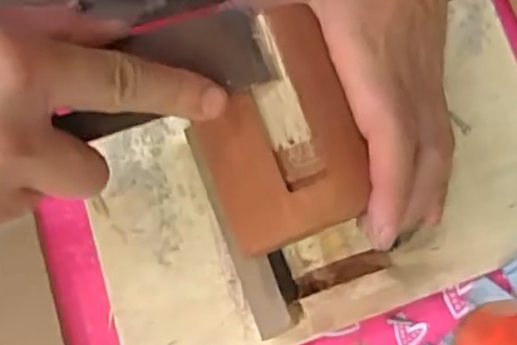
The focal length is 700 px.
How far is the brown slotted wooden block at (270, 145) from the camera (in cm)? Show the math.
Edge pixels: (253, 16), (333, 226)
True size ≈ 10.1 cm
Size in the image = √((333 - 253)² + (226 - 16)²) = 225 px
Depth = focal length · true size / size in the image = 700 · 10.1 / 225 = 31.4 cm
